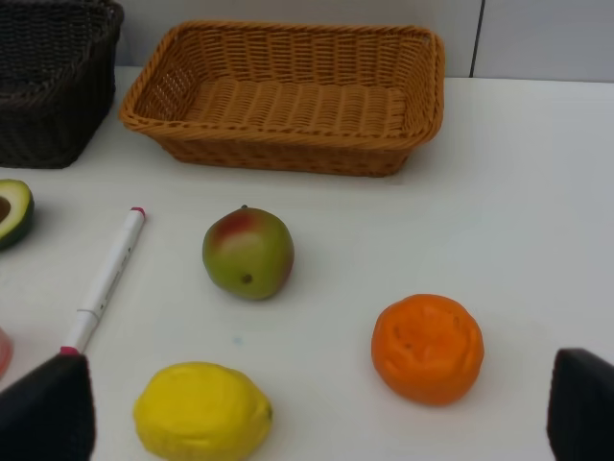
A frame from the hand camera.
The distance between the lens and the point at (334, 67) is 25.0 in.
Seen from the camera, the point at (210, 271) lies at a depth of 17.3 in.
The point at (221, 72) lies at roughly 26.1 in from the camera.
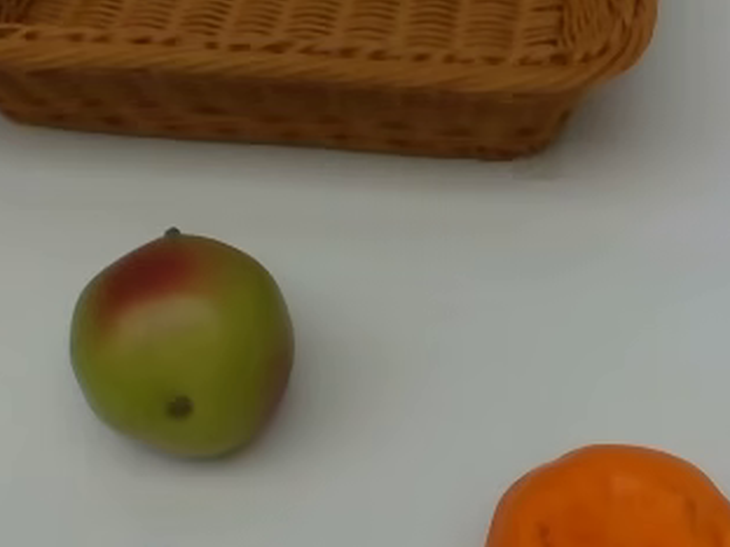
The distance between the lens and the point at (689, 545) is 14.7 in.
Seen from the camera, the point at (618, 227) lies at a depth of 21.0 in.
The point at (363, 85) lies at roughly 19.8 in from the camera.
